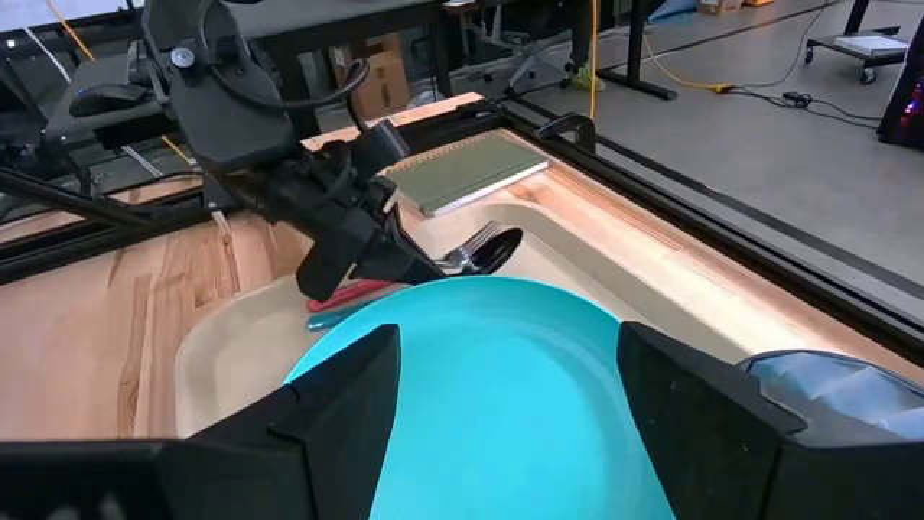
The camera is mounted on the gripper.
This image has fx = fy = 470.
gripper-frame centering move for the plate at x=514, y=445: 16 millimetres right, 161 millimetres down.
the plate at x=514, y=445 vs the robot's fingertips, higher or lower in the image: Lower.
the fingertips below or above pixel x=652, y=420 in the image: Above.
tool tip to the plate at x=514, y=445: 219 millimetres.
